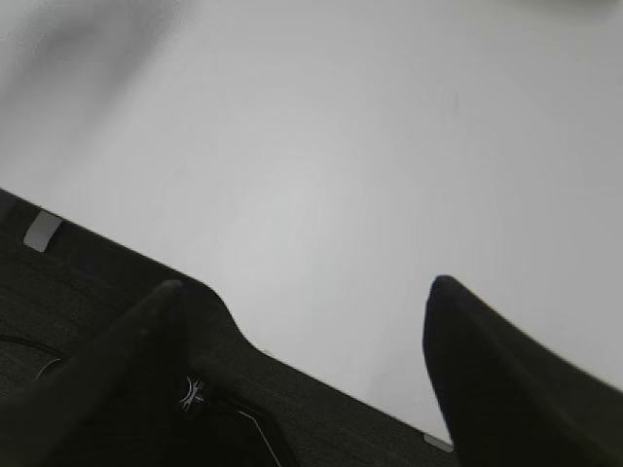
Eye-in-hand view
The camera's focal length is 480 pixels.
The image puts point (589, 129) at a depth of 0.358 metres.
Judging by eye, point (229, 112) is 0.378 metres from the camera.
Measured from the camera, point (311, 143) is 0.365 metres away.
Of point (121, 281) and point (286, 122), nearest the camera position is point (286, 122).
The straight-line distance between point (286, 122) and point (595, 86) is 0.240 metres.
From where the picture was taken, point (595, 86) is about 0.373 metres away.
Looking through the camera, point (565, 35) is about 0.392 metres away.
In the real scene, point (121, 281) and point (311, 143) are separated by 0.779 metres, point to point.
